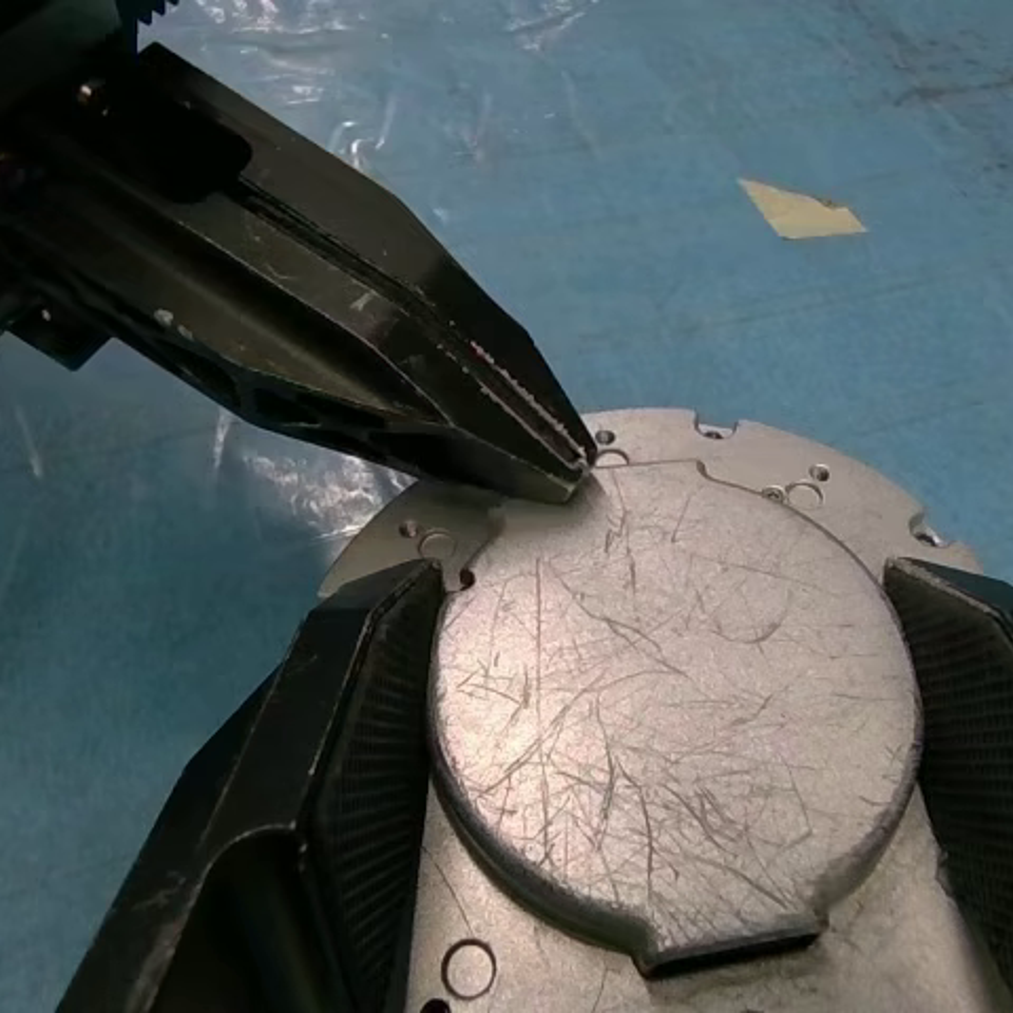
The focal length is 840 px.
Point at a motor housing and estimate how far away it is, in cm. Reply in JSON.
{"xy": [790, 456], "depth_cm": 11.8}
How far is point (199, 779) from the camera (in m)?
0.07
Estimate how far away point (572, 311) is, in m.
0.20
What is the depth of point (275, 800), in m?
0.06
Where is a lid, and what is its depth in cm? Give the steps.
Location: (672, 697)
Edge pixels: (472, 592), (885, 840)
Apparent span = sqrt((885 - 472)^2 + (840 - 592)^2) = 482 px
Real span ≈ 5.0 cm
Distance from the camera = focal length * real span / apparent span = 840 * 5.0 / 482 = 8.7 cm
